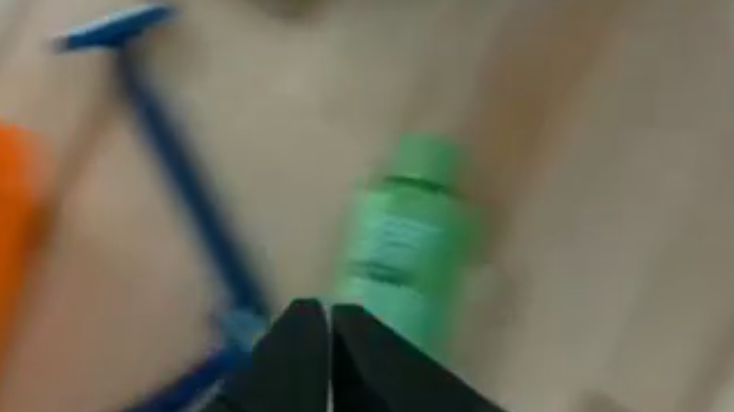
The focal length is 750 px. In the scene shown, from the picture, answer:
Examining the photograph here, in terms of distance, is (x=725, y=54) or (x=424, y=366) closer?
(x=424, y=366)

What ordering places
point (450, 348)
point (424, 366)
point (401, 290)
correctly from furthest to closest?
point (450, 348) > point (401, 290) > point (424, 366)

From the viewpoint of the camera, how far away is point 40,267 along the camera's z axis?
0.237 m

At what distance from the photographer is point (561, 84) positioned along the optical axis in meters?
0.267

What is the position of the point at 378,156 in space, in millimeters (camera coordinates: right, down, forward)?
(3, -17, 256)

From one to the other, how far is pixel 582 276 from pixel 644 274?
0.068 ft

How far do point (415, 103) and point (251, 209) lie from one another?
2.62 inches

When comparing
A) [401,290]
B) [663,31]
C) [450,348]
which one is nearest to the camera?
[401,290]

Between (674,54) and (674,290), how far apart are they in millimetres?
80

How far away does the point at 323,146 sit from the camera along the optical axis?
0.835 ft

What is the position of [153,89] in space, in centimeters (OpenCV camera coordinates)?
(-7.3, -4.0, 25.0)

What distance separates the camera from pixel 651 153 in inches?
10.54

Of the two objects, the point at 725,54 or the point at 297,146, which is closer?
the point at 297,146

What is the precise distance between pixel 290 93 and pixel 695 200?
0.459 ft

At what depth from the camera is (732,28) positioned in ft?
0.906

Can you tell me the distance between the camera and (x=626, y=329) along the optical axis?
0.259 m

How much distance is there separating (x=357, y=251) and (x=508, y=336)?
0.063 metres

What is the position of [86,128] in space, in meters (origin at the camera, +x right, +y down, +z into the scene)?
(-0.095, -0.027, 0.245)

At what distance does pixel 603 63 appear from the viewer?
0.884 feet

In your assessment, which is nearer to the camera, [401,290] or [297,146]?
[401,290]

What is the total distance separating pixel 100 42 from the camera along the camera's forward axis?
237mm

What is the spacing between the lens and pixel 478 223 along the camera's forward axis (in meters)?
0.258

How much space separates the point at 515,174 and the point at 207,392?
12.5 centimetres
